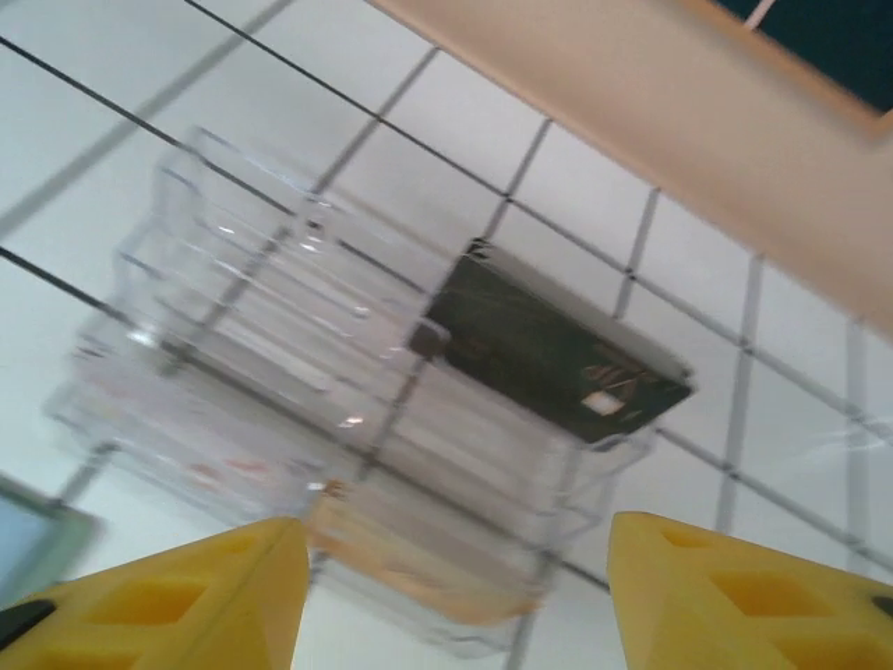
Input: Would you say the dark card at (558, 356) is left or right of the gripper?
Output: right
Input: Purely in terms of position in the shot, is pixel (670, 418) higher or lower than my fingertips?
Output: higher
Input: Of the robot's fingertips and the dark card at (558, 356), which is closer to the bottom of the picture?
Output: the robot's fingertips
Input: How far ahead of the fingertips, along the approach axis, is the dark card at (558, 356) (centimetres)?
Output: 10
